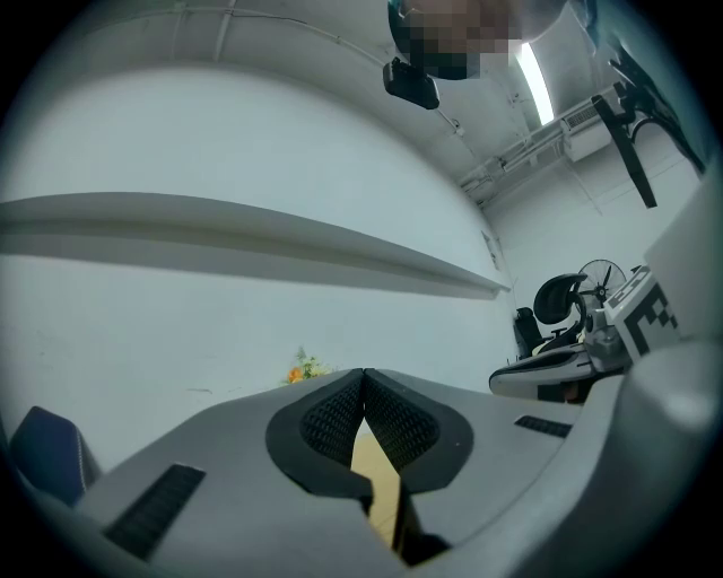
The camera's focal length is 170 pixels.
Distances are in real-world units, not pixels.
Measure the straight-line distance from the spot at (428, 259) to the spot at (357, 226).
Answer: ~49.6 cm
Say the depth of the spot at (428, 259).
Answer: ~91.1 cm
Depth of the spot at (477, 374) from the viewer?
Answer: ~113.0 cm
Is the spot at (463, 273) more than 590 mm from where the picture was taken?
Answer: yes
